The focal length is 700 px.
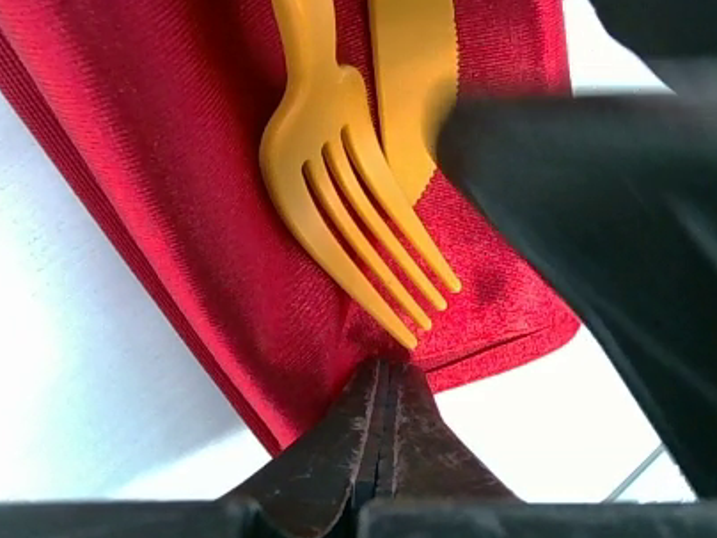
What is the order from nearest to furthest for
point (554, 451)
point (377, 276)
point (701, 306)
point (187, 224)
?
point (701, 306), point (187, 224), point (377, 276), point (554, 451)

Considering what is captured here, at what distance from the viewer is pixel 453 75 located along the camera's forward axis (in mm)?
114

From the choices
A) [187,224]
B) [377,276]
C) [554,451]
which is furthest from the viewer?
[554,451]

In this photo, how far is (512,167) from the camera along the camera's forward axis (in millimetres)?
73

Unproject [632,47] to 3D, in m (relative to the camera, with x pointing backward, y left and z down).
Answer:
(-0.100, -0.040, -0.033)

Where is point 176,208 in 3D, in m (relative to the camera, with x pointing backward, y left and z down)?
(-0.097, 0.024, -0.008)

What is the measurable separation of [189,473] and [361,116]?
0.256ft

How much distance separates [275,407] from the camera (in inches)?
4.96

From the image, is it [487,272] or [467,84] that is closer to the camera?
[467,84]

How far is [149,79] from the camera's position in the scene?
0.09 m

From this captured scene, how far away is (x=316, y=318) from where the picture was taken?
0.13m

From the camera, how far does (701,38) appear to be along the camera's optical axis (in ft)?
0.30

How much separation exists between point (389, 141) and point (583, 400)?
0.14m

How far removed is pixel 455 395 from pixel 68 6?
13.0 centimetres

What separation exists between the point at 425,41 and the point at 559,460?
169 millimetres

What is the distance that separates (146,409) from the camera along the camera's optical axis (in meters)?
0.13

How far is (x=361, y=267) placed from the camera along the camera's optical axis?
0.410ft

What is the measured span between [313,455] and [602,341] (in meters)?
0.04

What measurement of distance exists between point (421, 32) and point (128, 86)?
0.04m

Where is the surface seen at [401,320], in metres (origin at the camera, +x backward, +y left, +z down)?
(-0.135, -0.009, 0.010)

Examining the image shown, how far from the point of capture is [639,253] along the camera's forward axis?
0.07 metres

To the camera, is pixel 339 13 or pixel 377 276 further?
pixel 377 276
